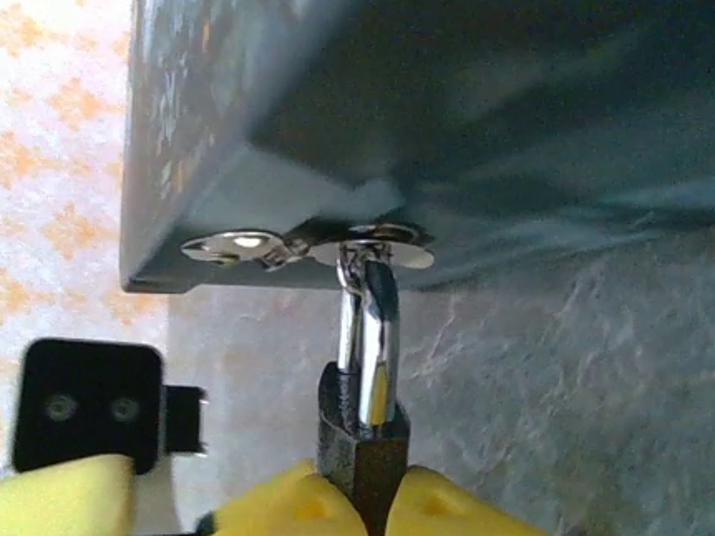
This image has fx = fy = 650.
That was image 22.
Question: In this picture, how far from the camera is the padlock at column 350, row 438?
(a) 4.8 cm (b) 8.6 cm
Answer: b

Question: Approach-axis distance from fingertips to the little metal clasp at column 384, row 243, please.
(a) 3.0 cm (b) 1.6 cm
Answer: b

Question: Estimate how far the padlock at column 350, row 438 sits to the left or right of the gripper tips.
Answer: 0.4 cm left

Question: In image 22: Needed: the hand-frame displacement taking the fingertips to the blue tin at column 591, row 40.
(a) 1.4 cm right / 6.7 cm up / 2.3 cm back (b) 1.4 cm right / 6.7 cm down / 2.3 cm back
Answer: a

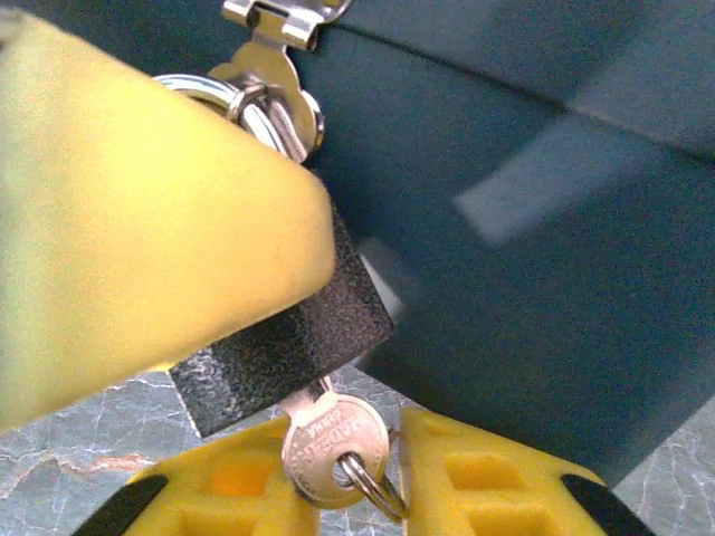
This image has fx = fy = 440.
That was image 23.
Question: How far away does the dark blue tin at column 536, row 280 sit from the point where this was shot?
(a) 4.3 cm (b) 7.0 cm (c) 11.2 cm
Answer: b

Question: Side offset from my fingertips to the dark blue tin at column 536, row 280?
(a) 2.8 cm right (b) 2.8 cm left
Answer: a

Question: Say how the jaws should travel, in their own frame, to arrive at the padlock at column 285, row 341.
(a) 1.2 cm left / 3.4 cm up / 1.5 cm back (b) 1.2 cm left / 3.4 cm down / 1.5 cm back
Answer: a

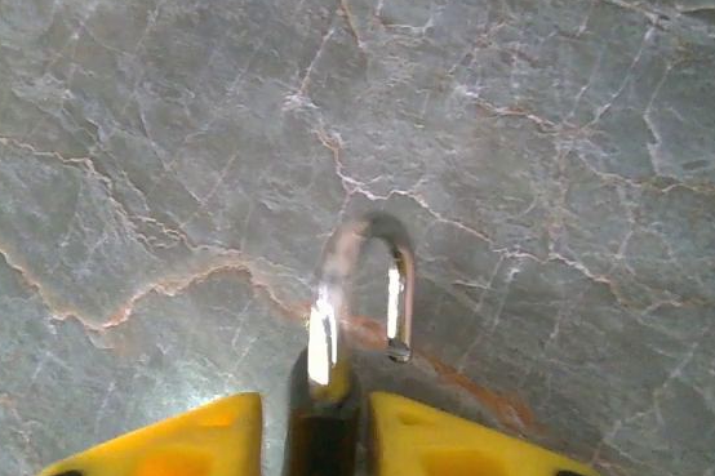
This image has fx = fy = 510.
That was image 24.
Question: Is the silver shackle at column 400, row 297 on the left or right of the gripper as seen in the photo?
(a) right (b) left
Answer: a

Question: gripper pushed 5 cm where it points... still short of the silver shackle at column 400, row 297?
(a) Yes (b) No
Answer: b

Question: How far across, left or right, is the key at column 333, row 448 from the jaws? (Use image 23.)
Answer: 0.5 cm left

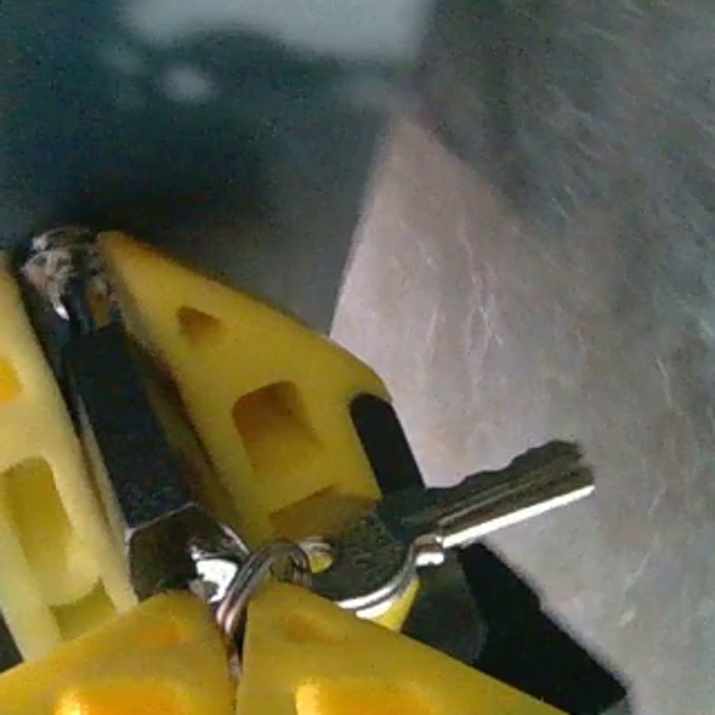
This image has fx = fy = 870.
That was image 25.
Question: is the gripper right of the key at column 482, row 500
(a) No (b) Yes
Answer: a

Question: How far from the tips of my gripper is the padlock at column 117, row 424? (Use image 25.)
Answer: 2.6 cm

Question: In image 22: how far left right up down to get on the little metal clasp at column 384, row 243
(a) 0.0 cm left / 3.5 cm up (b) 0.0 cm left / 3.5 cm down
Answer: a

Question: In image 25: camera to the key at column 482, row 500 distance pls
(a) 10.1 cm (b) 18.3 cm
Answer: a

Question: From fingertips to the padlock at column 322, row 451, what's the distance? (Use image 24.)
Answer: 1.0 cm

